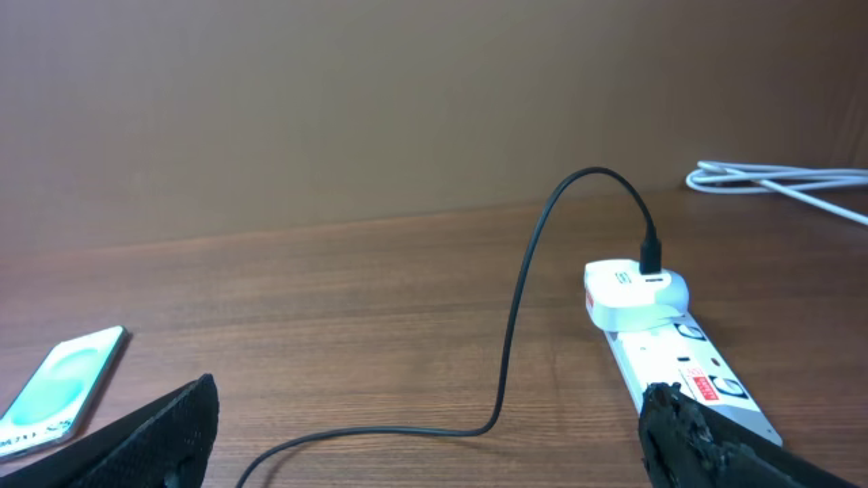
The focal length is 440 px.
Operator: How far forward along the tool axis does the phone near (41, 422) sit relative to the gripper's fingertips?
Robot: 18.4 centimeters.
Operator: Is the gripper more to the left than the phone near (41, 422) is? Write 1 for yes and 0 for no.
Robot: 0
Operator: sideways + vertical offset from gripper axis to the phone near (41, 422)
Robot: 31.3 centimeters left and 20.5 centimeters down.
